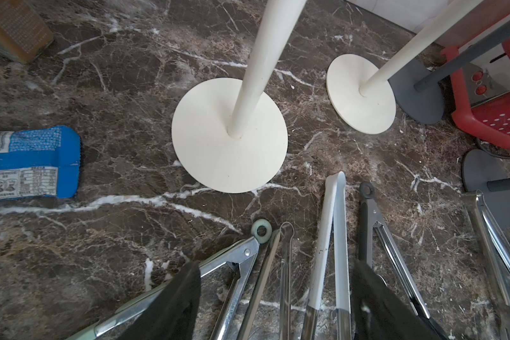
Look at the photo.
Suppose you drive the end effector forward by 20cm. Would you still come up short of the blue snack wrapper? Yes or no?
no
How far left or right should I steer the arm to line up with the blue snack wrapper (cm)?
left 21.0cm
